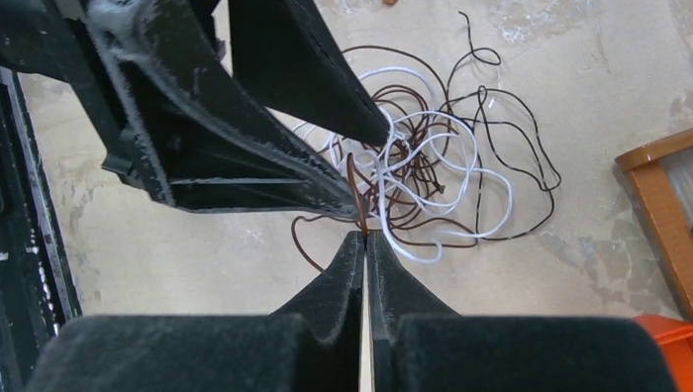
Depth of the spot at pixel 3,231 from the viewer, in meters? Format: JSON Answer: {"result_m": 0.393}
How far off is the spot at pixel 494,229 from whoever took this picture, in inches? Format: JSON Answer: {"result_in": 12.2}
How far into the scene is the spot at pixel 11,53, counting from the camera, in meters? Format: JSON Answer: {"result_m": 0.140}
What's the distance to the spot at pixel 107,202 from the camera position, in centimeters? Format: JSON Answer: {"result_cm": 38.1}
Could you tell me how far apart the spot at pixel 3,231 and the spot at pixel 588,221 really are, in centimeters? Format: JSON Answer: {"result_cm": 48.7}
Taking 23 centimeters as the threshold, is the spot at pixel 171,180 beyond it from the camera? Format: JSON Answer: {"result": false}
